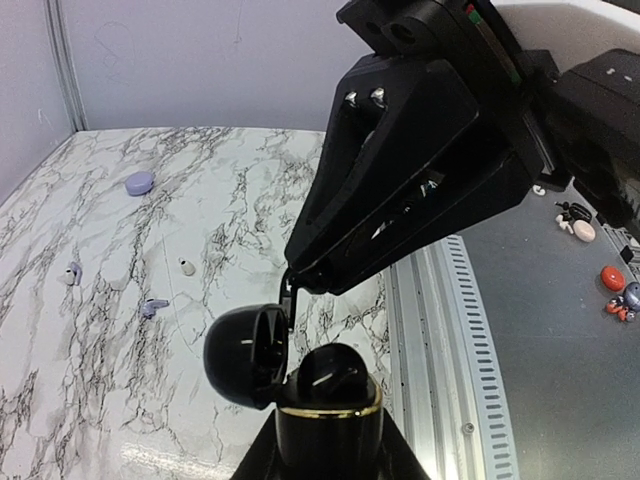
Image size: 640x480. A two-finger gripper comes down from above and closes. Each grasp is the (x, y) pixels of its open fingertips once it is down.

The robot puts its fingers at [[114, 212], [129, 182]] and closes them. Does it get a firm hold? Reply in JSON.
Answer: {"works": false, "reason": "slips"}

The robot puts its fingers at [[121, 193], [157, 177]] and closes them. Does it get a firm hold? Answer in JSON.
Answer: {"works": true}

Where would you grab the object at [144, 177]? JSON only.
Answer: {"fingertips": [[121, 192], [159, 179]]}

